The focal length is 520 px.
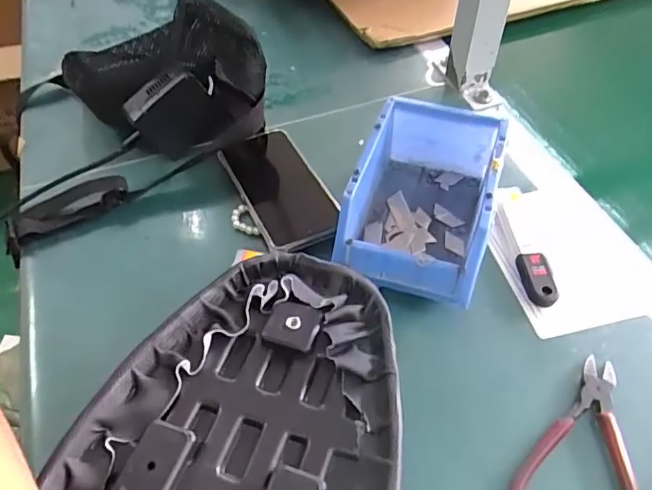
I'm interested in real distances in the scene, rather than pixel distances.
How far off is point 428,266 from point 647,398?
189 mm

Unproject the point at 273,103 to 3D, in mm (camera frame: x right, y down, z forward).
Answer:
(-66, -178, 660)

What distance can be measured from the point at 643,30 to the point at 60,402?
5.731 feet

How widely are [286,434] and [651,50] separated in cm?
179.8

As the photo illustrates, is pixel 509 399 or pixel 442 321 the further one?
pixel 442 321

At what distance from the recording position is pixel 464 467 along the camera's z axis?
37.2 centimetres

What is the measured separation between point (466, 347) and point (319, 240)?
16.2 cm

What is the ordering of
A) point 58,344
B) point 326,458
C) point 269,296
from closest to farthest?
point 326,458, point 269,296, point 58,344

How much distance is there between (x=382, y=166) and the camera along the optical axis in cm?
55.2

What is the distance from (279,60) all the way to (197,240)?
0.972ft

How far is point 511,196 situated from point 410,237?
0.111 m

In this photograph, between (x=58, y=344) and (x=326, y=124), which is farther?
(x=326, y=124)

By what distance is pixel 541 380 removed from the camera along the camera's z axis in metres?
0.409

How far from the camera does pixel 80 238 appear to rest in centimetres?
51.0

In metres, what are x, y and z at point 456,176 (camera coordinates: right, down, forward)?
(0.139, -0.073, 0.558)

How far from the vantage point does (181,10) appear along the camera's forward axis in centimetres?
53.1

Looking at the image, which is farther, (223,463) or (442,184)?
(442,184)

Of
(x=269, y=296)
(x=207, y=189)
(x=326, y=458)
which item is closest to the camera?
(x=326, y=458)

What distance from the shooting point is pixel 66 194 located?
53.4 centimetres

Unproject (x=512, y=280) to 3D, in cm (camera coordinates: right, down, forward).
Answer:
(16.6, 3.2, 46.6)

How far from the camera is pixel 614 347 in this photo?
423 millimetres

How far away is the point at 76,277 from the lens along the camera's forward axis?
50.3cm

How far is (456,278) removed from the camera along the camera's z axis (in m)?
0.423
